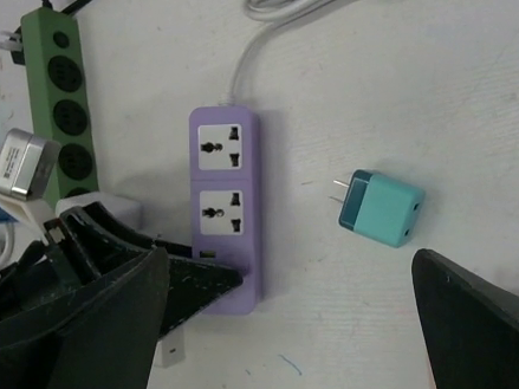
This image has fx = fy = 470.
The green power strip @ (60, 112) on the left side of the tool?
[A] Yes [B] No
A
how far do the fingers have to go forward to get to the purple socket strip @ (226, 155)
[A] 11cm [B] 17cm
B
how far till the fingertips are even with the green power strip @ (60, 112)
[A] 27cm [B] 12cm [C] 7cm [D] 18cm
A
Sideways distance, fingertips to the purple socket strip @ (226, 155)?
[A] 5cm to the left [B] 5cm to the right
A
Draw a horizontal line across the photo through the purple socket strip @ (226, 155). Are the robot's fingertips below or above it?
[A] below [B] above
A
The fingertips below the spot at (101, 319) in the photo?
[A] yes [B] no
B
